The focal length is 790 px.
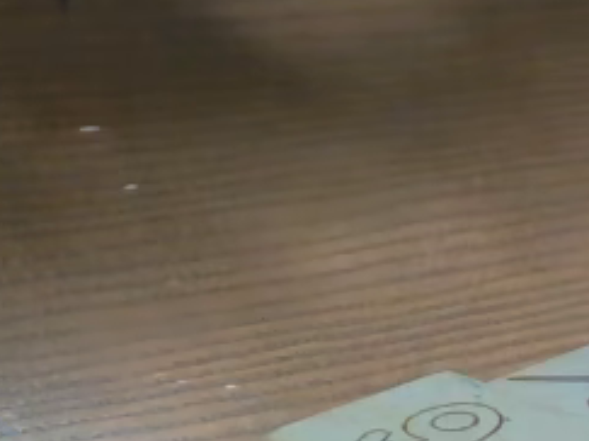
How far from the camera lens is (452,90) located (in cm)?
24.3

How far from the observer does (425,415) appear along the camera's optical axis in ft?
0.295

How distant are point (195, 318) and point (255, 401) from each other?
2.8 centimetres

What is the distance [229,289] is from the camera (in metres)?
0.208

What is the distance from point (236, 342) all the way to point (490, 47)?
12.2 cm

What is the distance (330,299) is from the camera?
0.220m

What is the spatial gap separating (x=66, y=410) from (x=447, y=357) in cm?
11.1

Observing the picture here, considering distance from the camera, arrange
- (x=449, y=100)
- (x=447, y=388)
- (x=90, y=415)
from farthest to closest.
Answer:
(x=449, y=100) → (x=90, y=415) → (x=447, y=388)

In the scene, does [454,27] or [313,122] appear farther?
[454,27]

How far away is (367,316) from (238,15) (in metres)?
0.090

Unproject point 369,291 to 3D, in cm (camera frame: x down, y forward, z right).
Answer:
(2.1, 22.5, 2.1)

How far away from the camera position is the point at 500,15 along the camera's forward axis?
253 mm

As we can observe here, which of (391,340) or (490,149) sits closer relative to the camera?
(391,340)

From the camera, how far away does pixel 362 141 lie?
0.749ft

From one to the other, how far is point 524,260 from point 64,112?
14.4 cm

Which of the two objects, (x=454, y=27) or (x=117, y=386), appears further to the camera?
(x=454, y=27)

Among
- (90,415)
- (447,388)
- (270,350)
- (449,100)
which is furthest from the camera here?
(449,100)

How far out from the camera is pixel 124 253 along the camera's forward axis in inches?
7.77

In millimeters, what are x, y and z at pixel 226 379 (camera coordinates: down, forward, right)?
(42, 205, -18)

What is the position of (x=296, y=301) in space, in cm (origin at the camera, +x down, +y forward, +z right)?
(2.2, 21.5, 0.0)

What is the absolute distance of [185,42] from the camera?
0.210m

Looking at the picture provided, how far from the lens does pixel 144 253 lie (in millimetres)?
199
